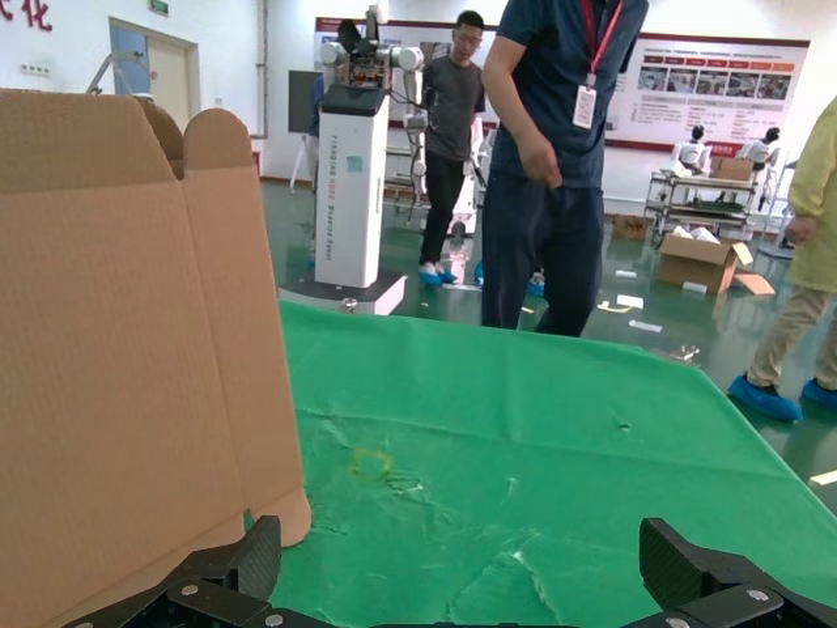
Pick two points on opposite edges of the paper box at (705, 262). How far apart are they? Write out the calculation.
Physical size ≈ 31.0 cm
Edges: (703, 284), (707, 243)
Size in the image = √((707 - 703)² + (284 - 243)²) = 41 px
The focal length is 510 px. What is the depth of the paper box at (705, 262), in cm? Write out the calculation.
Depth = focal length · physical size / size in the image = 510 · 31.0 / 41 = 385.6 cm
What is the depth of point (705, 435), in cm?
56.7
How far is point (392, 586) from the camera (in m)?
0.342
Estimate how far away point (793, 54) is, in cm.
498.6
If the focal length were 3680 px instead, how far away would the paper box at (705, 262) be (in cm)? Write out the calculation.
Depth = focal length · physical size / size in the image = 3680 · 31.0 / 41 = 2782.4 cm
